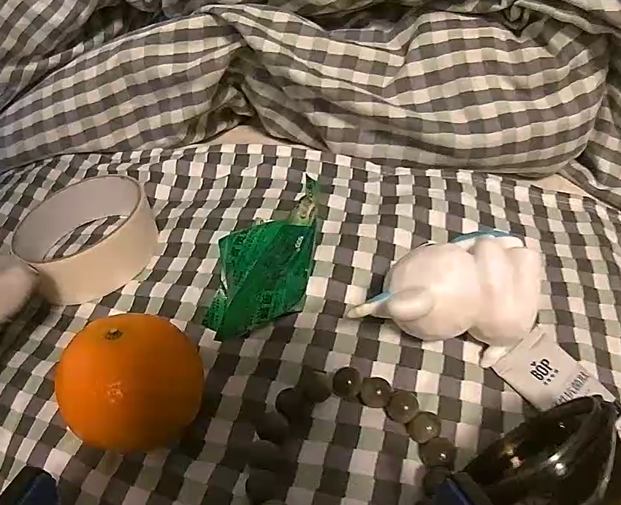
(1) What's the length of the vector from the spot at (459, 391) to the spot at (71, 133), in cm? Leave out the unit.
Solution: 29.8
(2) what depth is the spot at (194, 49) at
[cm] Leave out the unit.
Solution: 27.3
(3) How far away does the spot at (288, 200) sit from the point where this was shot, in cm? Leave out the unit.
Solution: 25.3
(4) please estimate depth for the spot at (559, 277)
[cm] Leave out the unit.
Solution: 21.1
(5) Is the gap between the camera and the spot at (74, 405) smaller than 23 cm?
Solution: yes
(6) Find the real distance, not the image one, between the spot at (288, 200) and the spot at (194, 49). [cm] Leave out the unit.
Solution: 12.6
